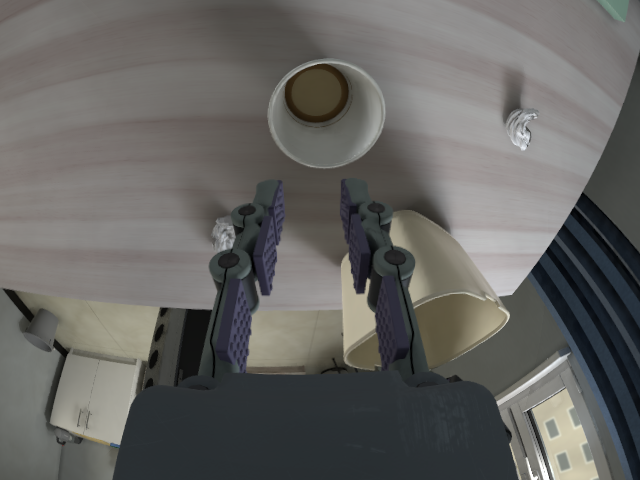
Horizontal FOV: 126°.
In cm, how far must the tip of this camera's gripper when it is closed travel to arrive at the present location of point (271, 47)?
15.6

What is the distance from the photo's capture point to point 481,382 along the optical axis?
122.1cm

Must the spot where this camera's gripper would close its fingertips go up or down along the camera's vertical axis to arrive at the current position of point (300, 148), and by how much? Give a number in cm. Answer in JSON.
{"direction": "up", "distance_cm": 5.4}

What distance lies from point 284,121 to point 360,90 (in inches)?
2.43

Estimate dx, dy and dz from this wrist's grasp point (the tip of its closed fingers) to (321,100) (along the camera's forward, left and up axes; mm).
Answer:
(87, -5, 106)

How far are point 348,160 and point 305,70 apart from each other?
0.292 feet

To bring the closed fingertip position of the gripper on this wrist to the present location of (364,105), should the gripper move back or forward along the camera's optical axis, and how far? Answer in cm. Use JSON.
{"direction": "forward", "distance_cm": 5.8}

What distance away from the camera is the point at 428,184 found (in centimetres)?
30.3

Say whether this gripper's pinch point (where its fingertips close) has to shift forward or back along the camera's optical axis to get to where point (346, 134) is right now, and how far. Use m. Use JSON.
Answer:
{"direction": "forward", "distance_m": 0.073}

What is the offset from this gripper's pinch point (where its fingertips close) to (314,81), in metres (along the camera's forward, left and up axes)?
(0.075, 0.001, 0.119)

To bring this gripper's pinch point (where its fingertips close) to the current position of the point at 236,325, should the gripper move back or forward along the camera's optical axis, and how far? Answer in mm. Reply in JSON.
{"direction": "back", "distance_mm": 61}

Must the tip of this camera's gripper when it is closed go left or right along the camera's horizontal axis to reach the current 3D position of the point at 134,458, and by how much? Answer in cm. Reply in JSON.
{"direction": "left", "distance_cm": 2.9}

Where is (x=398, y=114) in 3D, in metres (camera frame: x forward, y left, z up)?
(0.246, -0.073, 0.117)

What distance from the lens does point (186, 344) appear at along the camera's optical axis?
0.72 meters

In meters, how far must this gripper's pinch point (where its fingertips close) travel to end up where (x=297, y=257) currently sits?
0.22

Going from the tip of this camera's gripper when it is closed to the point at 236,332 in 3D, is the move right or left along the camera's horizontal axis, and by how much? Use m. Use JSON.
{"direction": "left", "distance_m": 0.021}

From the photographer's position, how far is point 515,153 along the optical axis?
28.3 cm

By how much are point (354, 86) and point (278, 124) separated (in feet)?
0.23

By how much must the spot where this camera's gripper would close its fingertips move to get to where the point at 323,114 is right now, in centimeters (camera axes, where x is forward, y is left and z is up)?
(9.5, -0.7, 9.7)

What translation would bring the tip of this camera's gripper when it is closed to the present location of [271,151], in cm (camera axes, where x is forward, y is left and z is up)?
(11.9, 4.1, 7.1)
